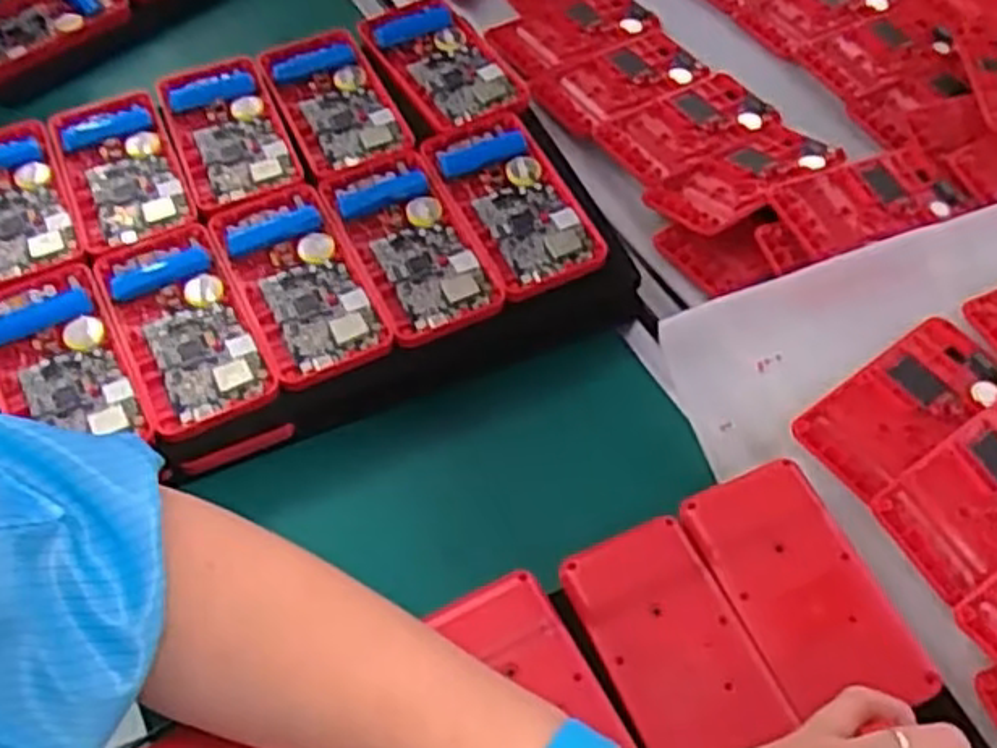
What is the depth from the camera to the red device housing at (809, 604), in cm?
43.3
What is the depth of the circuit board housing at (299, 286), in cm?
51.4
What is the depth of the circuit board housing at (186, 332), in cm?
50.0
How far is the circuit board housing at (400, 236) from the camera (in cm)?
53.0
